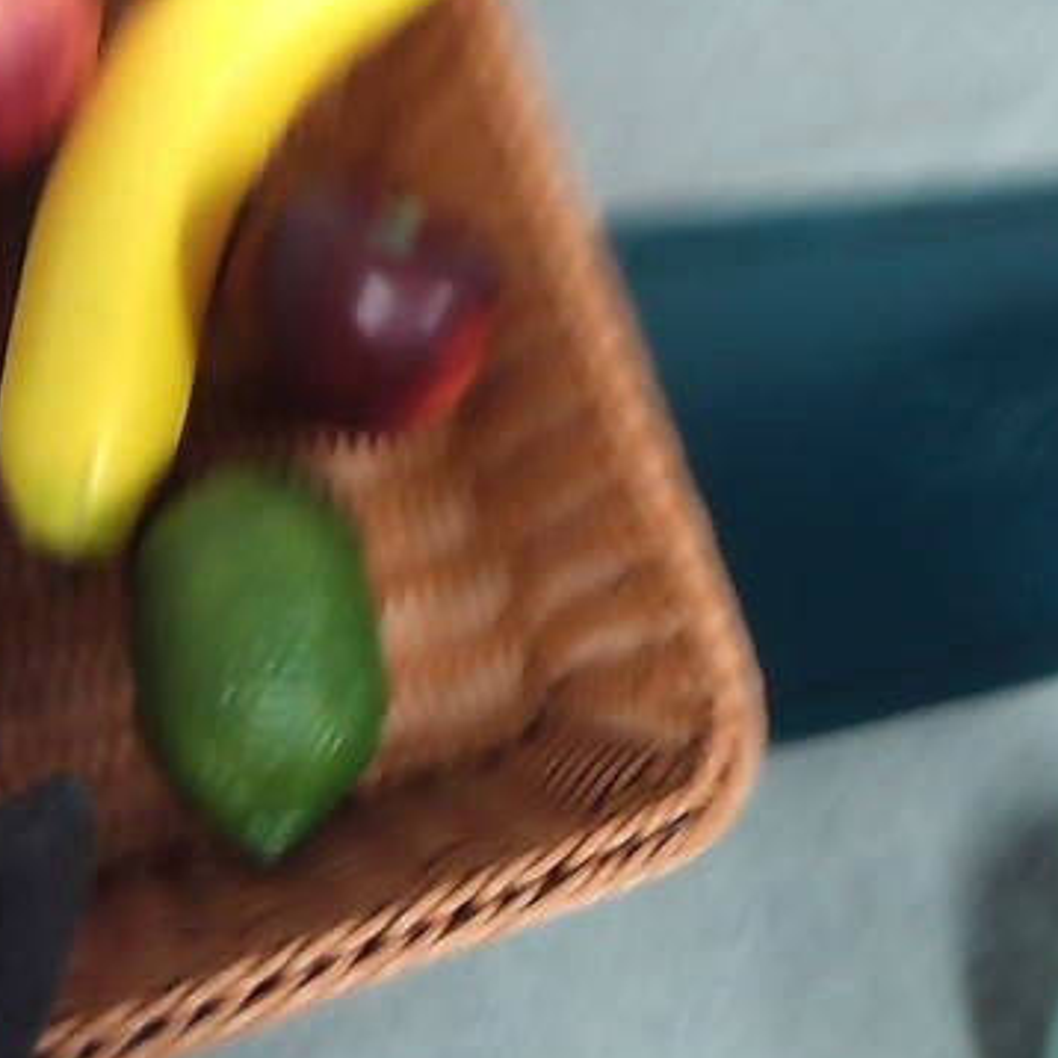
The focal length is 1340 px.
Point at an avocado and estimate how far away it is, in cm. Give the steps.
Position in the image: (255, 651)
Edges: (236, 465), (280, 859)
Span in the image = sqrt((280 - 236)**2 + (859 - 465)**2) = 396 px
True span ~ 8.5 cm
Depth = focal length * true span / span in the image = 1340 * 8.5 / 396 = 28.8 cm
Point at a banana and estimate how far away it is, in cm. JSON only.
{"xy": [190, 125], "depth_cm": 31.9}
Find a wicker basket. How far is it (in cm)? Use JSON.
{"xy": [601, 657], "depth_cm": 33.1}
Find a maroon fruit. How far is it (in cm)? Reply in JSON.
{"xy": [367, 302], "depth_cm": 30.2}
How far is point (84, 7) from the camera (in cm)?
31.4
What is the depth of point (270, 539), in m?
0.29
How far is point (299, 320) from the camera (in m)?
0.30
